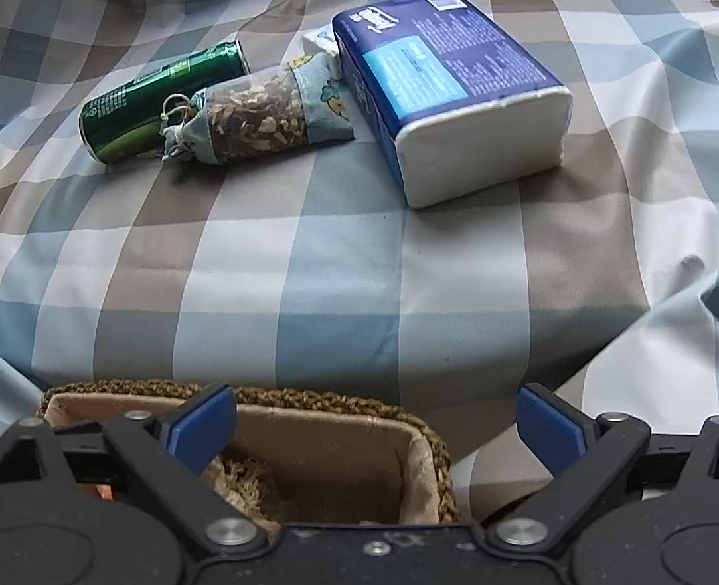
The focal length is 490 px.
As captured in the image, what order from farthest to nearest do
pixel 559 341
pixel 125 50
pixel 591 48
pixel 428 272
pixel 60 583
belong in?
pixel 125 50, pixel 591 48, pixel 428 272, pixel 559 341, pixel 60 583

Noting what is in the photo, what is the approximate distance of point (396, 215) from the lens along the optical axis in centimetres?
27.4

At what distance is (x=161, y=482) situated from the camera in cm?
6.8

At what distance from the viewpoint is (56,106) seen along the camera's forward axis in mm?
493

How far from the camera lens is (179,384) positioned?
9.39 inches

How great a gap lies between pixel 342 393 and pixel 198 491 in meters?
0.180

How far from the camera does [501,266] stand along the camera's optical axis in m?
0.240

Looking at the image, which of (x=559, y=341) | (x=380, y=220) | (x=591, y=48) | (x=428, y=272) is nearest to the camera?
(x=559, y=341)

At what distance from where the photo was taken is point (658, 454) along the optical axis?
78mm

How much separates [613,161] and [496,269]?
0.333 feet

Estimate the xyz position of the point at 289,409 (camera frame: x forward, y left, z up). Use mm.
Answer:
(219, 32, -53)

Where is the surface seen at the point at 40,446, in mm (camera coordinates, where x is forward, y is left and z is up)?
(73, 58, -28)

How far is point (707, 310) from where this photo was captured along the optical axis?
17.7cm

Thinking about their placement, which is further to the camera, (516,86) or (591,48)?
(591,48)

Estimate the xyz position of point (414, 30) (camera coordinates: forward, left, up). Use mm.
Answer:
(278, -33, 163)

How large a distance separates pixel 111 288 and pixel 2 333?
4.51 inches

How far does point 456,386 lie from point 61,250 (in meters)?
0.294

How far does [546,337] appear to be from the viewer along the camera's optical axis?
226mm

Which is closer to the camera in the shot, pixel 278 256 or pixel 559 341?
pixel 559 341

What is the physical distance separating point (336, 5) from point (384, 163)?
0.883ft

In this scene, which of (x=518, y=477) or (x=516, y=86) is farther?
(x=516, y=86)

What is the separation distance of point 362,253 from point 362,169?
0.214 feet

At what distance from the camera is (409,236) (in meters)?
0.264
